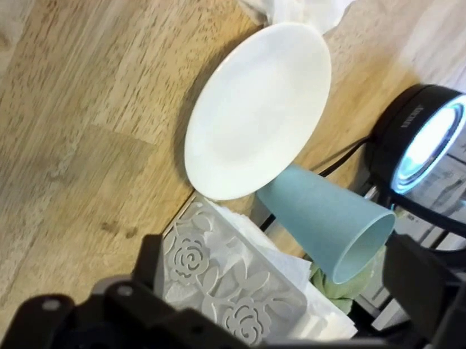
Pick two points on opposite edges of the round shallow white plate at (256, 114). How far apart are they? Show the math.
True size ~ 17.2 cm
Opposite edges: (201, 194), (312, 28)
Size in pixels = sqrt((312 - 201)**2 + (194 - 28)**2) = 200 px
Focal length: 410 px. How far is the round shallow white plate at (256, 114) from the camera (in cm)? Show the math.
Depth = focal length * true size / size in pixels = 410 * 17.2 / 200 = 35.3 cm
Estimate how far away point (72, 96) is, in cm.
26.4
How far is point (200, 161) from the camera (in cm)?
36.2
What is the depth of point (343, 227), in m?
0.374
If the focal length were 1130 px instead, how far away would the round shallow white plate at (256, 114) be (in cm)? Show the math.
Depth = focal length * true size / size in pixels = 1130 * 17.2 / 200 = 97.2 cm
